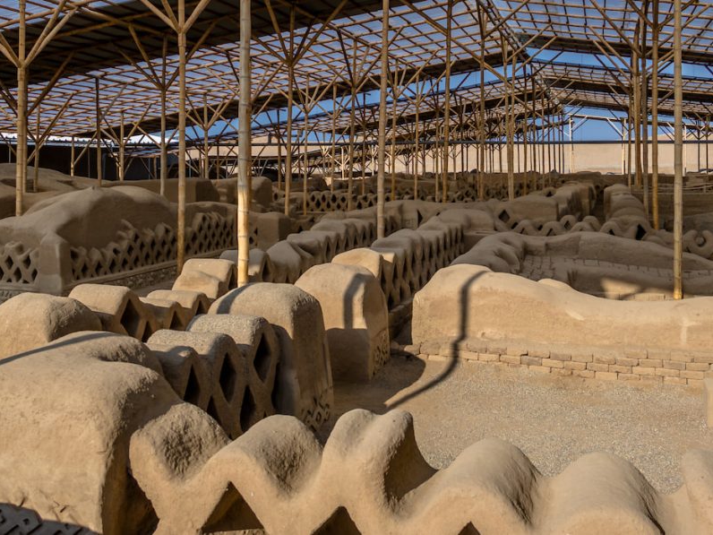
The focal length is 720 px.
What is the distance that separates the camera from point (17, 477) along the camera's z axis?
3.16 meters

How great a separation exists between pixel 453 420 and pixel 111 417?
12.5 feet

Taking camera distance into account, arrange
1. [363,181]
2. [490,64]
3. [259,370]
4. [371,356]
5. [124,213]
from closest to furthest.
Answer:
[259,370] < [371,356] < [124,213] < [363,181] < [490,64]

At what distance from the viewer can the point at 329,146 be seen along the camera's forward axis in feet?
151

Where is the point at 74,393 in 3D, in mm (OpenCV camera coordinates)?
(-1266, 568, 3190)

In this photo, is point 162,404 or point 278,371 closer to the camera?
point 162,404

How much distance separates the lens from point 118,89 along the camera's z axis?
29.1 m

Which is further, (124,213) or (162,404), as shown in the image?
(124,213)

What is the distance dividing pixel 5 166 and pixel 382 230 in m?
26.0

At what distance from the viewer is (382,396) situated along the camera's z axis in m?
7.08

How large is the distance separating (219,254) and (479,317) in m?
10.0

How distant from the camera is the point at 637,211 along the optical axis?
52.2ft

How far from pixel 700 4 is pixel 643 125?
4.96 metres

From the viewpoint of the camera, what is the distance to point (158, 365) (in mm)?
4099

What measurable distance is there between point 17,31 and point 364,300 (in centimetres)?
1604

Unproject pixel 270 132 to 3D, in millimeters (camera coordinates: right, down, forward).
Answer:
(-4444, -6947, 36668)

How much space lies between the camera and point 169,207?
1488cm

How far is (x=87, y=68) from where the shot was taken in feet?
70.7

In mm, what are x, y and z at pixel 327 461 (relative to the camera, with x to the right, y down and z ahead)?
(-121, 803, 2965)

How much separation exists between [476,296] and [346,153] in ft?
141

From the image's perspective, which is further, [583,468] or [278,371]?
[278,371]

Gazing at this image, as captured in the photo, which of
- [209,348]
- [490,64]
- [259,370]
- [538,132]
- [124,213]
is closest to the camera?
[209,348]

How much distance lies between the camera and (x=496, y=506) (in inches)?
105
